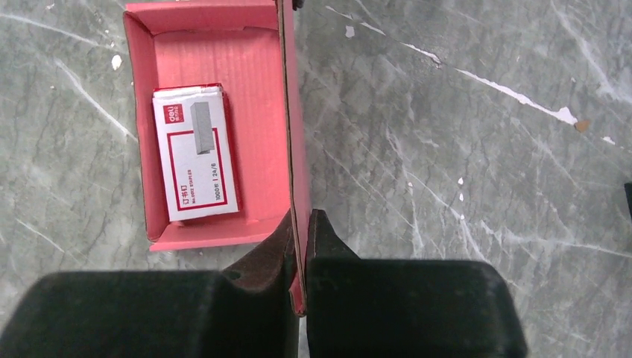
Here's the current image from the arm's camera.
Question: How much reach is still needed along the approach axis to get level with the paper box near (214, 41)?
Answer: 0.104 m

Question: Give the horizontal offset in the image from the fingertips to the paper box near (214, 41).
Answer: left: 0.059 m

